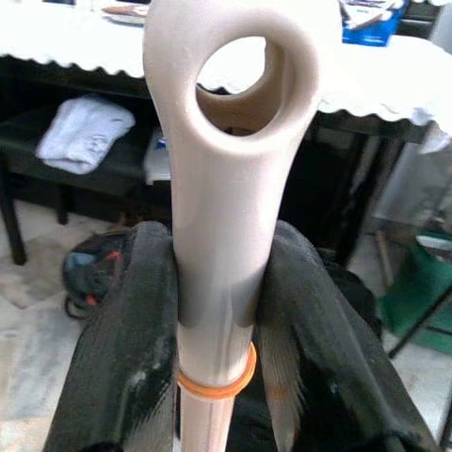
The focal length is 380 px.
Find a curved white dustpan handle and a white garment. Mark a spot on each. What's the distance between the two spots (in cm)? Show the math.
Curved white dustpan handle: pixel (228, 179), depth ≈ 6.4 cm
White garment: pixel (88, 124), depth ≈ 91.0 cm
Difference across the image ≈ 33.3 cm
Depth difference = 91.0 − 6.4 = 84.6 cm
Distance = √(difference across the image² + depth difference²) = √(33.3² + 84.6²) = 90.9 cm
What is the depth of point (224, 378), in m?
0.105
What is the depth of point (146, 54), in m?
0.060
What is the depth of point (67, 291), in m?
0.835
